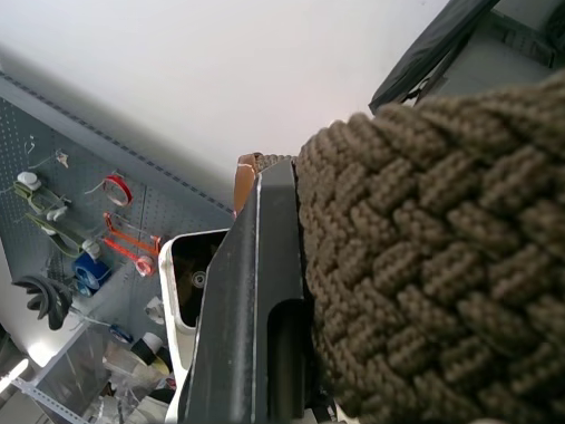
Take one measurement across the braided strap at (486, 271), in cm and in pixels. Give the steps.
Real size ≈ 4.4 cm
Edge pixels: (468, 97), (502, 418)
Size in pixels = √((502 − 468)² + (418 − 97)²) = 323 px
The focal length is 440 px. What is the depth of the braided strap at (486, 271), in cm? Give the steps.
Distance = focal length × real size ÷ size in pixels = 440 × 4.4 ÷ 323 = 6.0 cm
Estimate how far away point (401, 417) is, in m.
0.060
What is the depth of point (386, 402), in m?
0.062
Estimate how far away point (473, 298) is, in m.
0.060
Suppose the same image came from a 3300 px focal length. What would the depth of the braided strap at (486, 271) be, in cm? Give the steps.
Distance = focal length × real size ÷ size in pixels = 3300 × 4.4 ÷ 323 = 45.0 cm
